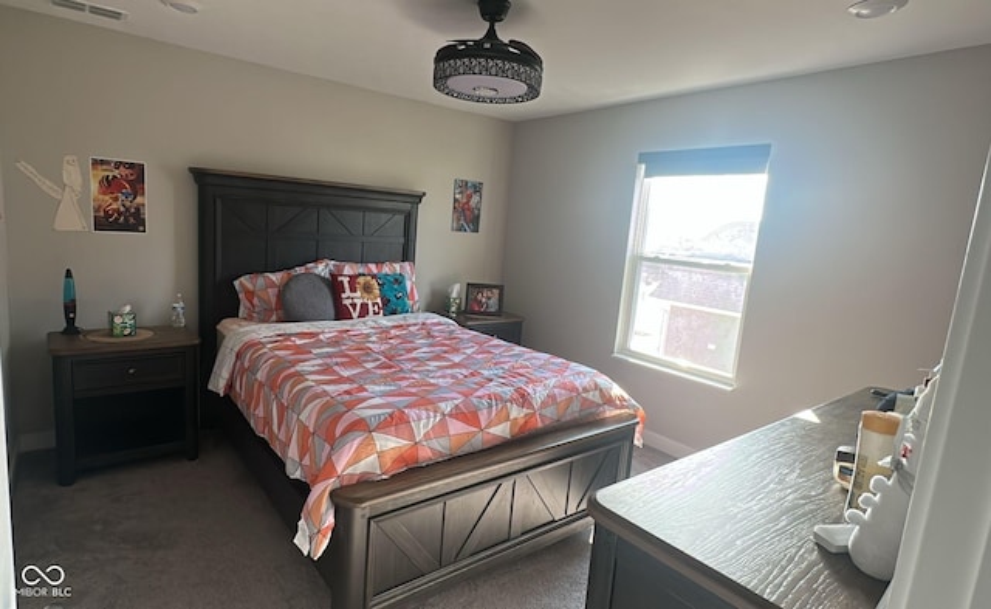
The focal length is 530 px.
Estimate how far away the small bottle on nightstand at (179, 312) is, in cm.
327.7
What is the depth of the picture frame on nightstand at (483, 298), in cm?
455.9
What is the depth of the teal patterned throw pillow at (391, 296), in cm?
381.8
